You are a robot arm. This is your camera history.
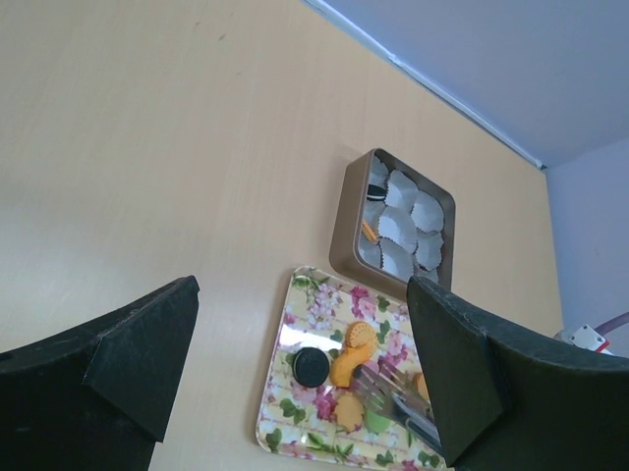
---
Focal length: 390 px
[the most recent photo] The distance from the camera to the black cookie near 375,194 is 557 mm.
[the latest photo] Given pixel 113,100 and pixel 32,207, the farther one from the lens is pixel 113,100.
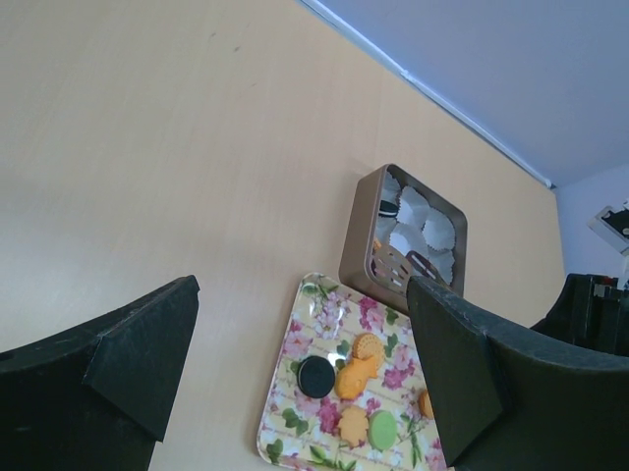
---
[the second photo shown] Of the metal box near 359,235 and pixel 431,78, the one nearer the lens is the metal box near 359,235.
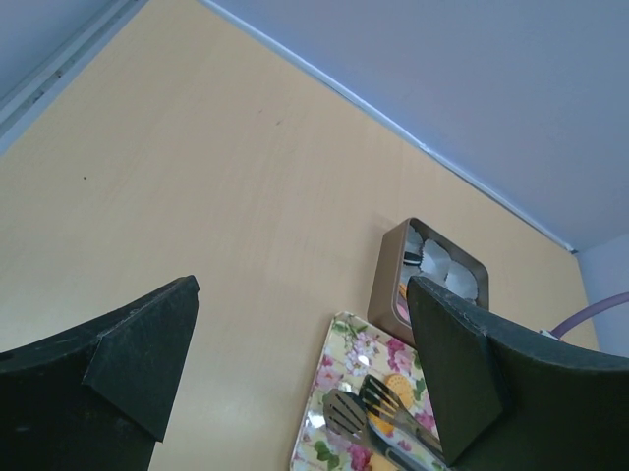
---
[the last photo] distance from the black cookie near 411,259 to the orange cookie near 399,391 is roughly 198 mm
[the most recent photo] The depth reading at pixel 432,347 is 121 mm.
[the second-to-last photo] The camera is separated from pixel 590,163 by 904 mm.
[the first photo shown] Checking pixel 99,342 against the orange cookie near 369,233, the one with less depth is pixel 99,342.
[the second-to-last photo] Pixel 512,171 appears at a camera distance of 875 mm.
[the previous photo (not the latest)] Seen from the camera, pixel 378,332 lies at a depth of 519 mm.
